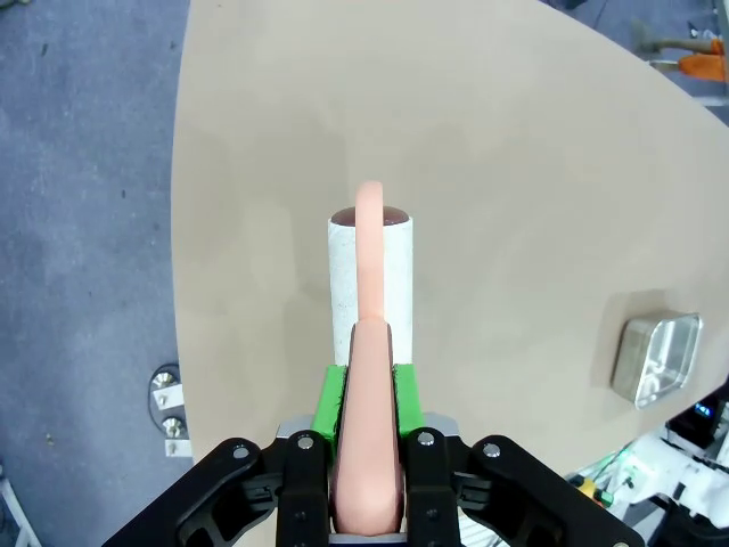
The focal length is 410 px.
**Question:** What is the distance between the surface at (353, 309) and the pan at (657, 359), measured point to point? A rough figure will do.
**Answer:** About 24 inches.

**Question:** What is the distance between the taupe table at (478, 137) and the lint roller at (370, 275), measured point to point? A rough figure will do.
**Answer:** About 9 inches.

**Question:** What is the distance between the surface at (169, 401) and the surface at (417, 331), measured point to point? A rough figure will do.
**Answer:** About 36 inches.

